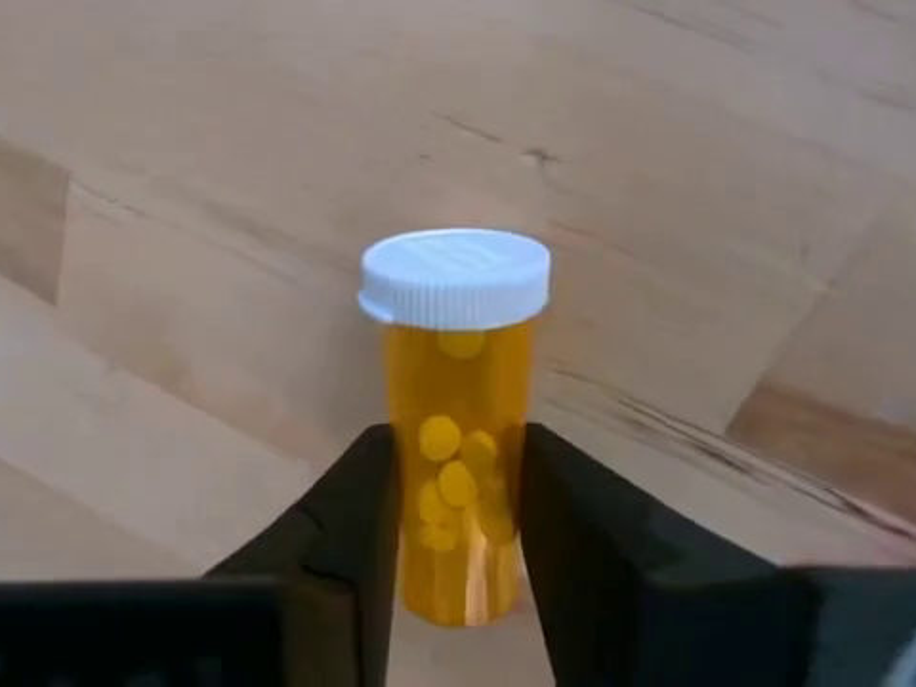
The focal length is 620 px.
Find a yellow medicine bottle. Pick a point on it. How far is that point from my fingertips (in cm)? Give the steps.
Where the fingertips would meet: at (461, 449), depth ≈ 10.9 cm
Yellow medicine bottle: at (455, 289), depth ≈ 8.4 cm
Forward = object depth - fingertip depth = 8.4 - 10.9 = -2.5 cm
Right of the fingertips ≈ -0.3 cm
Down from the fingertips ≈ -2.6 cm
Distance = √(forward² + right² + down²) = √((-2.5)² + (-0.3)² + (-2.6)²) = 3.6 cm
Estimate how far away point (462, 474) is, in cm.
9.5
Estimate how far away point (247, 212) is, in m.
0.10
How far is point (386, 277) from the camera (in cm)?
8.8
